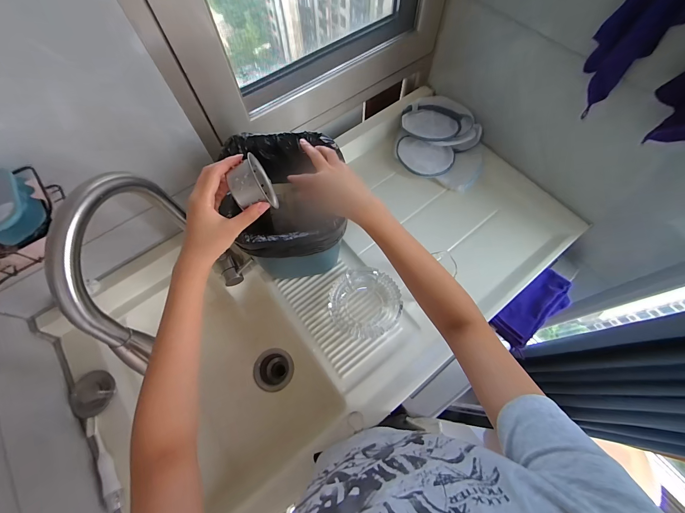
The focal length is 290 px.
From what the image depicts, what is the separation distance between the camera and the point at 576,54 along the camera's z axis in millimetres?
544

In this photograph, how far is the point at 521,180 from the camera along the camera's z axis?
2.456 ft

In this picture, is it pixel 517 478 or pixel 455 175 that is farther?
pixel 455 175

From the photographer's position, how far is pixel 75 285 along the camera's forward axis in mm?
311

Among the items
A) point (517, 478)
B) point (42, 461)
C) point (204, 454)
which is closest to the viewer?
point (517, 478)

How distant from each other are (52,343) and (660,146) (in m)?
1.25

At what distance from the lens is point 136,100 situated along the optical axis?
49.4 centimetres

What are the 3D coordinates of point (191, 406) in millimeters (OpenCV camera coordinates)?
(-182, 180, 349)

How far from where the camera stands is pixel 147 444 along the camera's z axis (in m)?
0.32

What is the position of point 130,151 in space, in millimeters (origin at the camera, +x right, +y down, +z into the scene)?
(-381, -188, 521)

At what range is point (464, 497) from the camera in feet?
0.83

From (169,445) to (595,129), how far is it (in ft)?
2.87

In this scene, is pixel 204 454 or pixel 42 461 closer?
pixel 42 461

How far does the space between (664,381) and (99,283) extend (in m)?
1.19

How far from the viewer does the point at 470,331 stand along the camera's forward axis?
39.1 cm

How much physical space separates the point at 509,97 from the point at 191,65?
700 mm

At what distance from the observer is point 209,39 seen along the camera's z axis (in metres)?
0.45

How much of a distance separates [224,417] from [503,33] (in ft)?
3.67

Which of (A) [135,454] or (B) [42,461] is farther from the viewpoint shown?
(B) [42,461]

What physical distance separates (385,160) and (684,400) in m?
0.81

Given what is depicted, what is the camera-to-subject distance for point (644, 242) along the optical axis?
76.6 cm

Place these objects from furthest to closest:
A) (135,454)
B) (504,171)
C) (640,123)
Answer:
(504,171) → (640,123) → (135,454)

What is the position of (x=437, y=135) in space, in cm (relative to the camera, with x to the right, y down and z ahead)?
(26.2, -33.3, 79.6)
